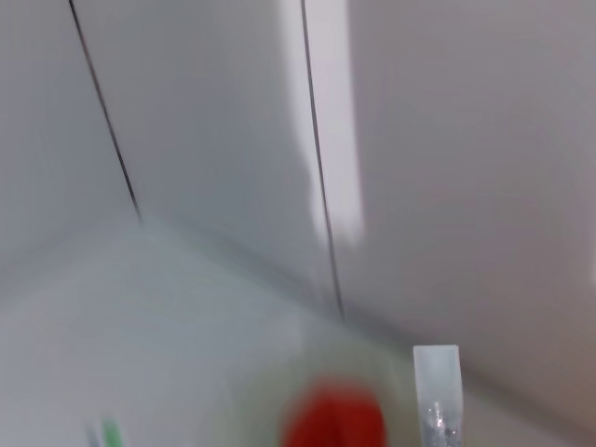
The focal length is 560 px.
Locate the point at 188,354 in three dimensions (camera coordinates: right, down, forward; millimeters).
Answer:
(-126, 142, 618)

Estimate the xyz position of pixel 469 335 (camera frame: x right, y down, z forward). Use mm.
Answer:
(155, 104, 531)

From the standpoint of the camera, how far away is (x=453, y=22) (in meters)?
0.40

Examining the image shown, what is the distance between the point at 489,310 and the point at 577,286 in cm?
8.9

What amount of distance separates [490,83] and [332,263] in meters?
0.29

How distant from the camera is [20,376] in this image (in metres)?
0.63

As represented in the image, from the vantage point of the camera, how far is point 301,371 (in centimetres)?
52.4

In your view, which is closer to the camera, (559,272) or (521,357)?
(559,272)

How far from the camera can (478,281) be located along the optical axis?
49.5 cm

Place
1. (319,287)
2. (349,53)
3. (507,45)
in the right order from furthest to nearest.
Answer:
(319,287) → (349,53) → (507,45)

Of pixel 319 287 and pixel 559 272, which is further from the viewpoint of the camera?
pixel 319 287

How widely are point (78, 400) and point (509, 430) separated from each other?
0.42 m

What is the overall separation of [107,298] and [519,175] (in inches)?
20.57

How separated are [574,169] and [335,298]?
331 mm

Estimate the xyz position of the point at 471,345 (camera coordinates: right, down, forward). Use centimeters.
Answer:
(15.8, 11.5, 53.6)

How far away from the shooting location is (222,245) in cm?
78.4

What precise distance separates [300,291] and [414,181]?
24.9 cm

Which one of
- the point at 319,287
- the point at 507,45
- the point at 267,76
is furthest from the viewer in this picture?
the point at 319,287

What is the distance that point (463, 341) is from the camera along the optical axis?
0.54m

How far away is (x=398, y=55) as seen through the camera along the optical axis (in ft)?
1.48

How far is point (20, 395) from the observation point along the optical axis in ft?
1.99

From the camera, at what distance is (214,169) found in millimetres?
715
